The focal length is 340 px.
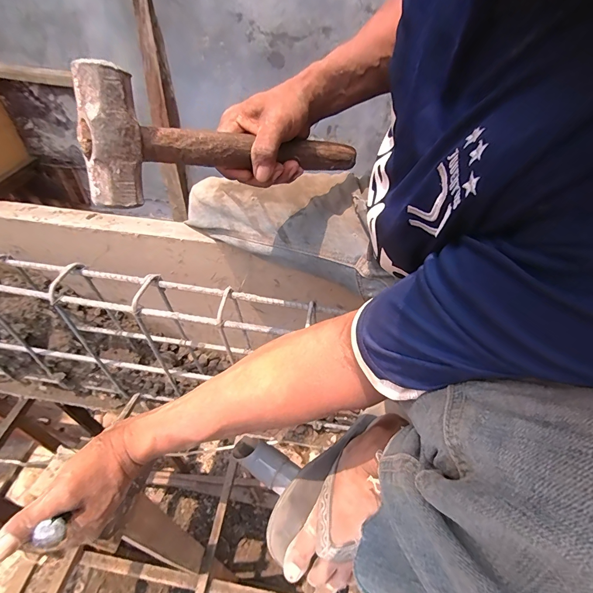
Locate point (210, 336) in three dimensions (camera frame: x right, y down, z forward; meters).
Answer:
(-0.202, 0.095, 0.793)

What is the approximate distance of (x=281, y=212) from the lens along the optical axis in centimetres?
50.3

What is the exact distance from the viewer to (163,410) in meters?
0.326

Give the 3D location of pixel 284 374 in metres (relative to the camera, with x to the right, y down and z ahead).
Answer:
(-0.011, 0.068, 0.295)

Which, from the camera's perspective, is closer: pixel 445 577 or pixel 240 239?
pixel 445 577

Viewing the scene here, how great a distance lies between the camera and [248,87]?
1.219 m

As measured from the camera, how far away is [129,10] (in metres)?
1.130

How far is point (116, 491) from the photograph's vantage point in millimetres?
297

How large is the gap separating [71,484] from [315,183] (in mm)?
457

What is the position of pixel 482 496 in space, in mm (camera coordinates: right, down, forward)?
(63, 68, 115)

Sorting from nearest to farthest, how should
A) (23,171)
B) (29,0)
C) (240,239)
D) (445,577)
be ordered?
(445,577) < (240,239) < (29,0) < (23,171)

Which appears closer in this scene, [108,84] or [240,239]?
[108,84]

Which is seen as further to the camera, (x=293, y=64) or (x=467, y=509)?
(x=293, y=64)

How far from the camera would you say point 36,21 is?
1135 millimetres

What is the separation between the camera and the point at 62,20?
1125 millimetres

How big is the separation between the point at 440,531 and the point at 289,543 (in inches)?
13.29

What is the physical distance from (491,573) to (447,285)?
4.55 inches

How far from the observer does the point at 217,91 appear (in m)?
1.193

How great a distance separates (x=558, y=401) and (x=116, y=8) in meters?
1.559

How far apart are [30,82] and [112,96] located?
1467 millimetres

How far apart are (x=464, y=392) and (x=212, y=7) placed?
4.351ft

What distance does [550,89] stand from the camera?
126 mm

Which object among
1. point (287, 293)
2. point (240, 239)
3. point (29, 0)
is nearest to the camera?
point (240, 239)
